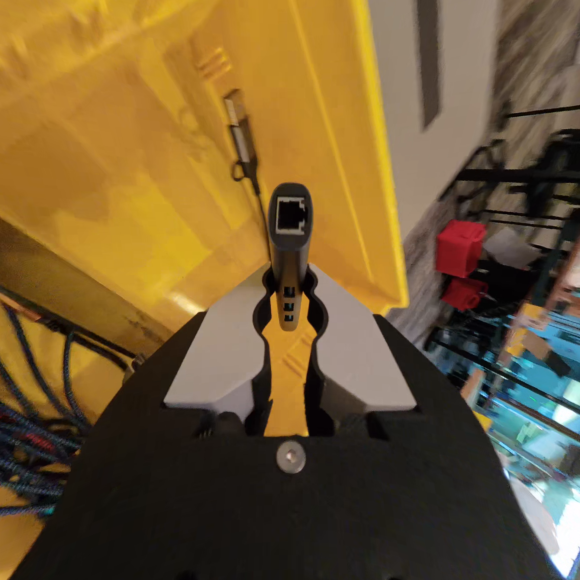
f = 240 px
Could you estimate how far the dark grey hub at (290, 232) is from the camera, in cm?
8.4 cm
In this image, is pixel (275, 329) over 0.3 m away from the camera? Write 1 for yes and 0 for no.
0
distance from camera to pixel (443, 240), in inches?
84.1 in
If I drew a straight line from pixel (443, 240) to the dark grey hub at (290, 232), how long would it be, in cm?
249.2 cm
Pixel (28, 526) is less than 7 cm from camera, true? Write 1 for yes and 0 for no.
0
